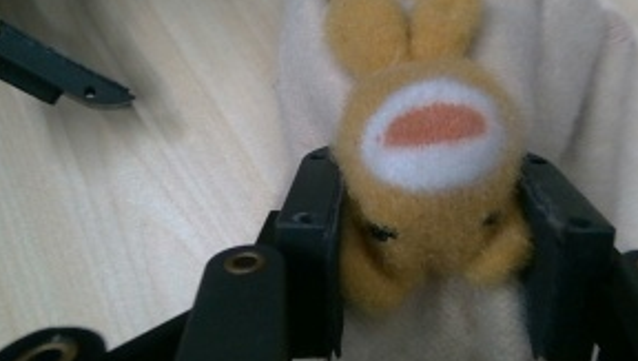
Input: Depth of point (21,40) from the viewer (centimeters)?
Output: It's about 14.2 cm away.
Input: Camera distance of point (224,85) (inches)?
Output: Around 6.6 in.
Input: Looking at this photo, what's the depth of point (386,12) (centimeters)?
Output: Maybe 10.2 cm.
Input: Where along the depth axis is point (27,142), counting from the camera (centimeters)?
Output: The camera is 18.1 cm from point (27,142).
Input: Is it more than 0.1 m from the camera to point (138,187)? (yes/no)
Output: yes
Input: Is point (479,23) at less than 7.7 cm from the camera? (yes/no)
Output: no
